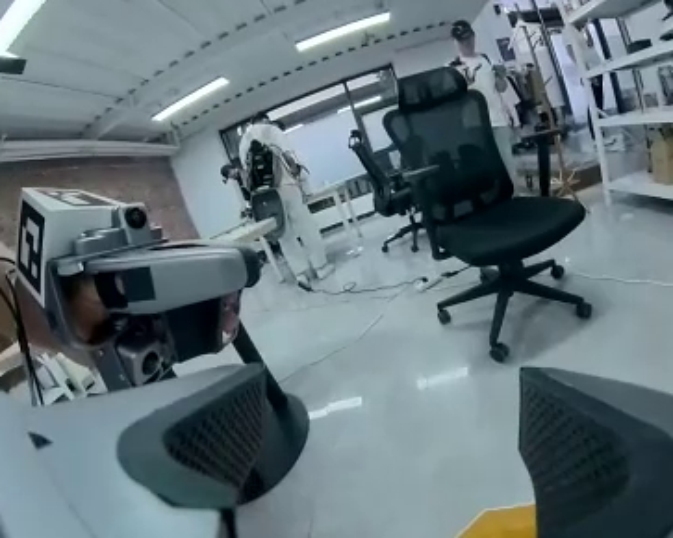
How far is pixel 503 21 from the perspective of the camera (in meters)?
3.738

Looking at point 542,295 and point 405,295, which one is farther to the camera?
point 405,295

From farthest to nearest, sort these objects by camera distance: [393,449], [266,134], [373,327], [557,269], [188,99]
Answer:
[188,99] → [266,134] → [373,327] → [557,269] → [393,449]

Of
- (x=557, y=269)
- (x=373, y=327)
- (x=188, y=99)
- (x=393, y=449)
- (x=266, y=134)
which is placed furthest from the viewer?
(x=188, y=99)

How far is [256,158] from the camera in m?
2.351

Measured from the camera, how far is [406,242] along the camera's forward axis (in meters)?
2.906

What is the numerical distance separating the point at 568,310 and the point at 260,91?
5.834m

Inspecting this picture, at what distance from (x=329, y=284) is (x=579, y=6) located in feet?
10.343

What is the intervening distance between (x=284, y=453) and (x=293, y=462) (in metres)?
0.055

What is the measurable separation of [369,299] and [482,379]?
1132 mm

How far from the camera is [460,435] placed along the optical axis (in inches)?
31.58

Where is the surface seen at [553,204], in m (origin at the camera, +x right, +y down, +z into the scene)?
(0.860, -0.240, 0.884)

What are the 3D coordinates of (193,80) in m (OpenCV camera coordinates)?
(-2.287, -2.740, 3.567)

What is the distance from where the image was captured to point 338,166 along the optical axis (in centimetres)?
525.7

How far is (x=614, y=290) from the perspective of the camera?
36.20 inches

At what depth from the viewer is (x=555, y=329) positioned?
0.956 meters

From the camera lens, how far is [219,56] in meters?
2.928

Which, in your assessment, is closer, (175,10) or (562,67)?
(175,10)

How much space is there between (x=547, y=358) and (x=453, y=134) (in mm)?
1088

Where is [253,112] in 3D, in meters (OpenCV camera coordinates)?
(-1.726, -2.986, 4.953)

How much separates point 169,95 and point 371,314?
14.914 ft

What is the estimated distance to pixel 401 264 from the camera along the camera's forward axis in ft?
7.833

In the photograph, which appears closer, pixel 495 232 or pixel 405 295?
pixel 495 232
